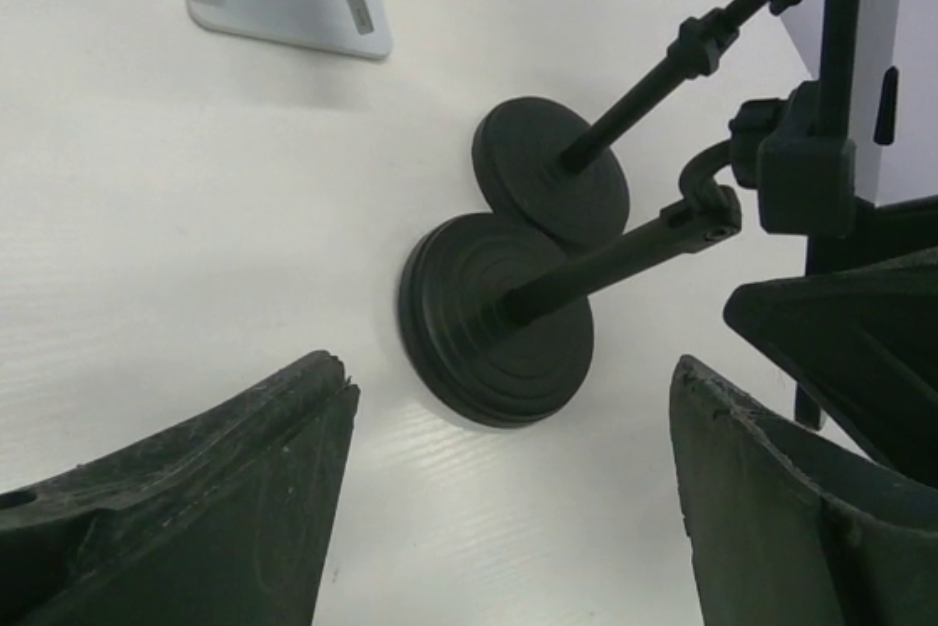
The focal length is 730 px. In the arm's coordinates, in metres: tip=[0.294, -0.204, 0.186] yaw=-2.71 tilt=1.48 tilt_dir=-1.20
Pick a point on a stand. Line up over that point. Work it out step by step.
Stand: at (497, 321)
Spot straight below the gripper: (257, 537)
Error right in the image ≈ 0.092 m
Error up in the image ≈ 0.117 m
Image right, in the arm's axes = (cos(yaw), sin(yaw)) = (cos(-2.71), sin(-2.71)) = (-0.908, -0.418)
Image up, in the arm's axes = (-sin(yaw), cos(yaw)) = (0.418, -0.908)
Move = error right × image right + error up × image up = 0.092 × (-0.908, -0.418) + 0.117 × (0.418, -0.908) = (-0.035, -0.145) m
Goal = tip + move = (0.294, -0.204) + (-0.035, -0.145) = (0.259, -0.349) m
Distance to move = √((-0.035)² + (-0.145)²) = 0.149 m
Lined up before the move (within 0.02 m)? 0.149 ≥ 0.02, so no
